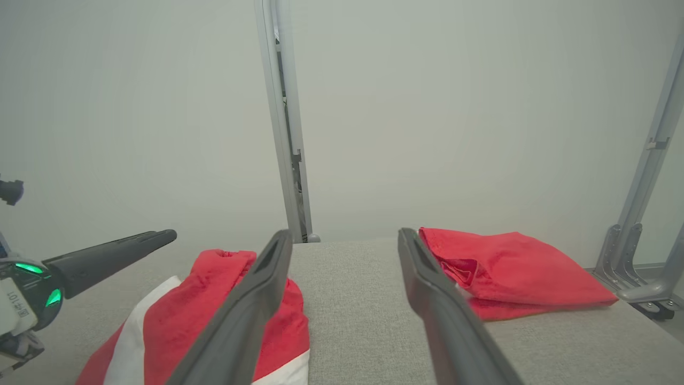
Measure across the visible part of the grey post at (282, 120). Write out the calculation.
True size ≈ 7.3 cm
Endpoints: (272, 122), (299, 119)
Size in the image = √((299 - 272)² + (122 - 119)²) = 27 px
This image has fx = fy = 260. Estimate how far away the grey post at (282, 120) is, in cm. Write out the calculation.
Distance = focal length · true size / size in the image = 260 · 7.3 / 27 = 70.3 cm
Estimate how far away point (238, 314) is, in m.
0.07
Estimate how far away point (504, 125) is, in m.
0.68
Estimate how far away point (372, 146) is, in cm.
71.0
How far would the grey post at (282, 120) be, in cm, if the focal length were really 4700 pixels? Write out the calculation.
Distance = focal length · true size / size in the image = 4700 · 7.3 / 27 = 1270.7 cm
